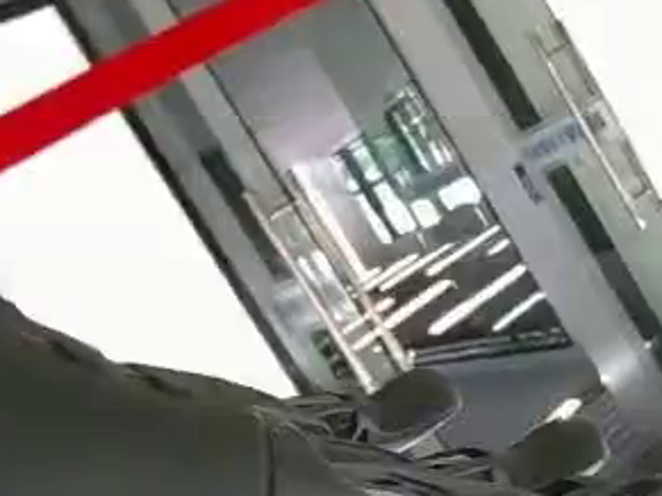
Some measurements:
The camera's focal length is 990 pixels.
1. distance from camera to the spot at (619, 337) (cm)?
438 cm
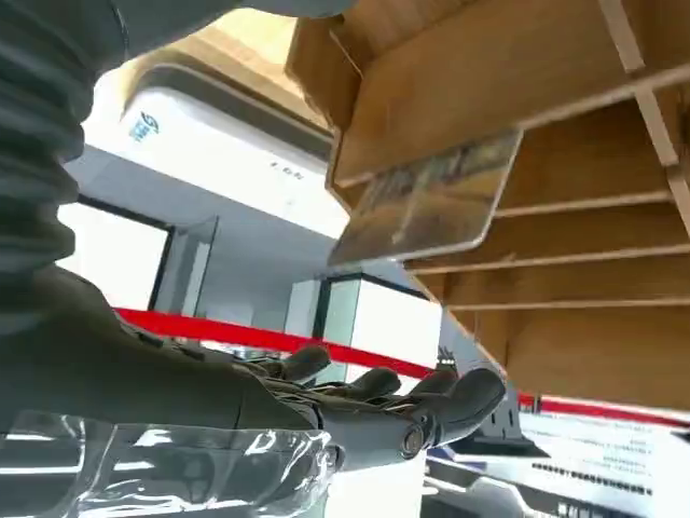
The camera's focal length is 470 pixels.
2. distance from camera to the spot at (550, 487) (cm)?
745 cm
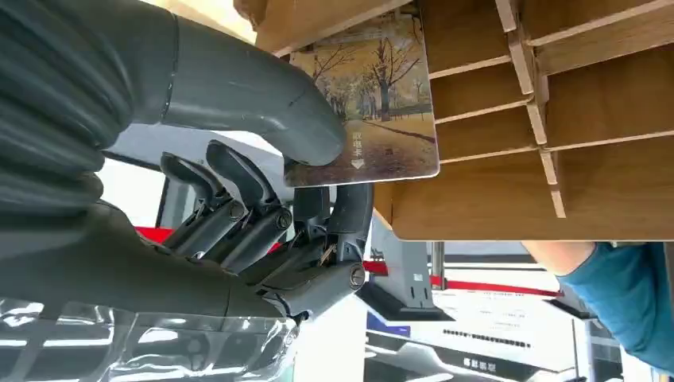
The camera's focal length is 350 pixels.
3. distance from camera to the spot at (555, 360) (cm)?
662 cm
